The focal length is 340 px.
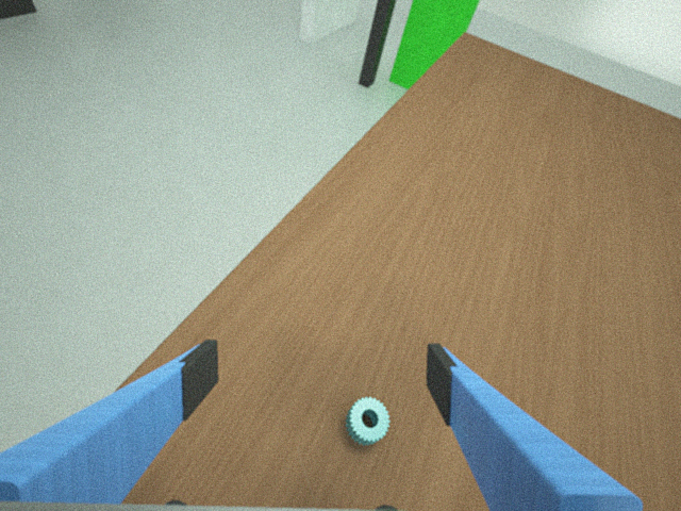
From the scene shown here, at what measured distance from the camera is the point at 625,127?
67.2 cm

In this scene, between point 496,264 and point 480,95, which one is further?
point 480,95

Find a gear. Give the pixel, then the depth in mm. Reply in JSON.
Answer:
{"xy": [376, 417], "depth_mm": 239}

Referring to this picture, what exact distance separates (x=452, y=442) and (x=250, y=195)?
1.183 m

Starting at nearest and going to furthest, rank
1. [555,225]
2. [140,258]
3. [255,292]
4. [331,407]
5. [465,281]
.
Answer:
[331,407] → [255,292] → [465,281] → [555,225] → [140,258]

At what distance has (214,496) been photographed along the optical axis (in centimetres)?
20.4

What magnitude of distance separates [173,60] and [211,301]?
1.992 meters

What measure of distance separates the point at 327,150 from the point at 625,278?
132.6cm

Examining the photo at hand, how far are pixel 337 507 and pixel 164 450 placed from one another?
0.115 meters

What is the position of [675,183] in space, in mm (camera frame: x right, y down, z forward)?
(562, -121, 567)

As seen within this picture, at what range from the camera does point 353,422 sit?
229mm

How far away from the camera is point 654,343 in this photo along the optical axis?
1.131 ft

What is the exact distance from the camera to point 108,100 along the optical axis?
1.470 meters

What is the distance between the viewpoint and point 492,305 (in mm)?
334

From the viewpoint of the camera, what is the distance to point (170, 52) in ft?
5.960

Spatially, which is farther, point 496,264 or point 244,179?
point 244,179

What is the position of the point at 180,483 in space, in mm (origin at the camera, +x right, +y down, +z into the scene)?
(-97, 138, 205)

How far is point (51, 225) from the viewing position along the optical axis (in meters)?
1.049
